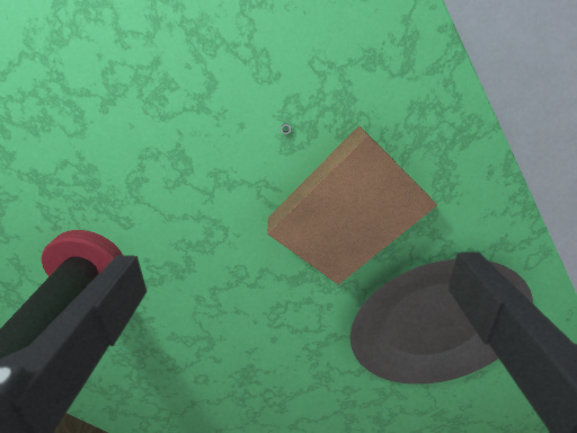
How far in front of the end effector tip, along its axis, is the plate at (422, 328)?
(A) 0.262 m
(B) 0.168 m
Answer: (A)
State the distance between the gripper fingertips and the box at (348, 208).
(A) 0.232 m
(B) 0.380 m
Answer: (A)
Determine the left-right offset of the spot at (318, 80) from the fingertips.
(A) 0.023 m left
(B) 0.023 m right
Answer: (B)
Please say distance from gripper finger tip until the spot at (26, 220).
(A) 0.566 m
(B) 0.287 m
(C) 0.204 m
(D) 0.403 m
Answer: (D)
